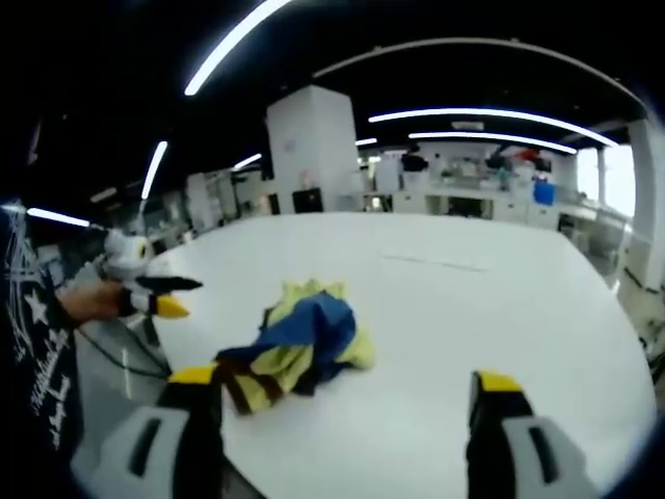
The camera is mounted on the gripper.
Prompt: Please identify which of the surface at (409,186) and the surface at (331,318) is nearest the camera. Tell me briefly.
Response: The surface at (331,318).

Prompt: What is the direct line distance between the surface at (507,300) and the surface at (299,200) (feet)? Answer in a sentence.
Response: I get 9.4 ft.

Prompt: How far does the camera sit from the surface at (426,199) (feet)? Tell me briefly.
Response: Close to 7.5 ft.

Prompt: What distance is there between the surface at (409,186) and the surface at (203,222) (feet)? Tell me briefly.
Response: approx 17.3 ft

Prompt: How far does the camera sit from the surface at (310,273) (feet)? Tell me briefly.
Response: About 1.9 ft from the camera.

